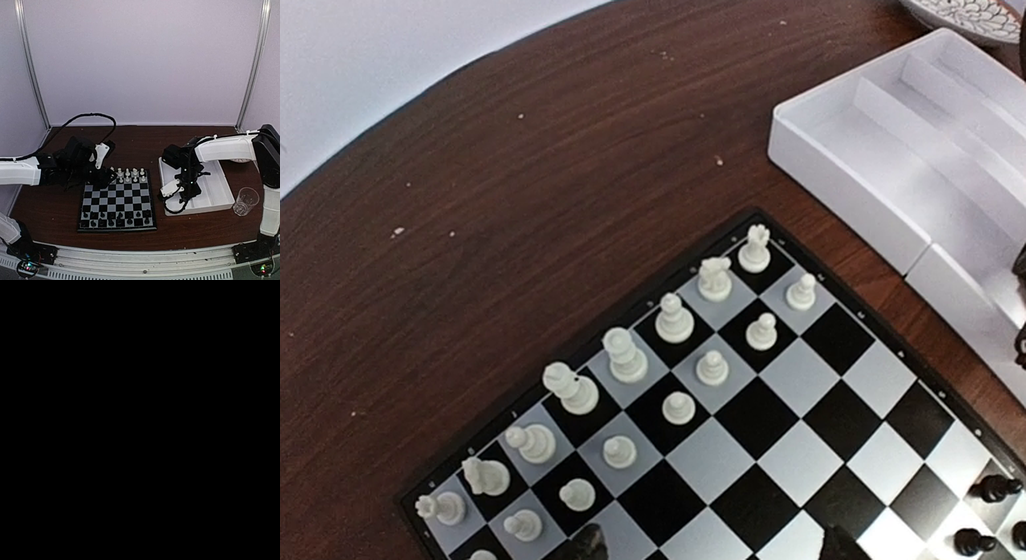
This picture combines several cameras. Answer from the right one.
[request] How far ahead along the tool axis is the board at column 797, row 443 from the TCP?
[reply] 10.6cm.
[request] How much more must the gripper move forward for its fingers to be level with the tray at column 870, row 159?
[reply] 26.6cm.
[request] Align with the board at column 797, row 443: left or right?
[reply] Right.
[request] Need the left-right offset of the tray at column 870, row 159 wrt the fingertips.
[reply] 11.7cm to the right.
